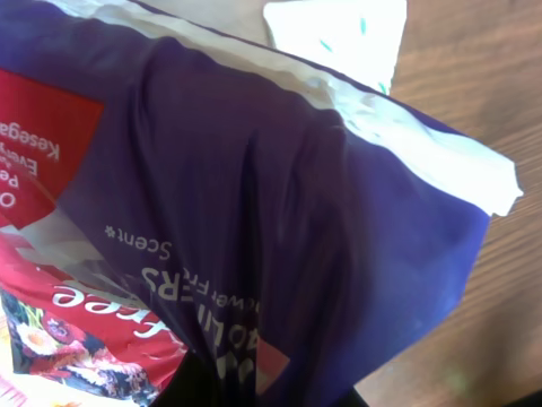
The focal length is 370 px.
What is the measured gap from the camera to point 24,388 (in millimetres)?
205

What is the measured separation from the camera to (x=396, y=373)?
1.080 ft

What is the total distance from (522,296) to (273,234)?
1.108 ft

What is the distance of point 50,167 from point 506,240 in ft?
1.067

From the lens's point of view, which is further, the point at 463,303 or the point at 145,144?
the point at 463,303

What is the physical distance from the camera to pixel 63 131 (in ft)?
0.376

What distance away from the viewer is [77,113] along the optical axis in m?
0.115

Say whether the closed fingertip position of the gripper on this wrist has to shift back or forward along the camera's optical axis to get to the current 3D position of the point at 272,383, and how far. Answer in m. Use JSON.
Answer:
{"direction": "back", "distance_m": 0.033}

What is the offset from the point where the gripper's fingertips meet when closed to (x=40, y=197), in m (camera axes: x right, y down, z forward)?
(-0.071, -0.036, 0.023)

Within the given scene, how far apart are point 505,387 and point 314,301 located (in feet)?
1.316

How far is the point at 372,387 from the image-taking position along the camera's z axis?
32.9 centimetres

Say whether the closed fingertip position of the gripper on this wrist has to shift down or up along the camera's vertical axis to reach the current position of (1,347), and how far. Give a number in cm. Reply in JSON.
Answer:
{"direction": "down", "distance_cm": 4.5}

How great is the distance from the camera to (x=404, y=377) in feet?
1.093

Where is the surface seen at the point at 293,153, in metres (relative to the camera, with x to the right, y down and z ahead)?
(0.005, -0.013, 0.093)

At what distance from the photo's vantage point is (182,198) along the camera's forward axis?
9.6cm

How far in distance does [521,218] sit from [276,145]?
0.285 m

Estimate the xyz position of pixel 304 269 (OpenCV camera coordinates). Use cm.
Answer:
(0.7, 1.4, 8.1)

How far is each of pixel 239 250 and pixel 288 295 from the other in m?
0.016

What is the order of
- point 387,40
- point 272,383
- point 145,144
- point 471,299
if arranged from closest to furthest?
point 272,383
point 145,144
point 387,40
point 471,299

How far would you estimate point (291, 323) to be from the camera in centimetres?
7.7

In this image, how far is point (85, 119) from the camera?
0.375ft

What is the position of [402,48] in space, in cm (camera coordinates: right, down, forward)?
(8.1, -9.6, 23.1)

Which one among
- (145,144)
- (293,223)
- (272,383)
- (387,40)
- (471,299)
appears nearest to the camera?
(272,383)

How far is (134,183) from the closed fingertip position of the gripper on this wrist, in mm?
52

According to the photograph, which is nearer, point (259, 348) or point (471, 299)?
point (259, 348)

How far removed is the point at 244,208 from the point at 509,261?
30.7 centimetres

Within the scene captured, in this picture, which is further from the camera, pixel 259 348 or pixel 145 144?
pixel 145 144
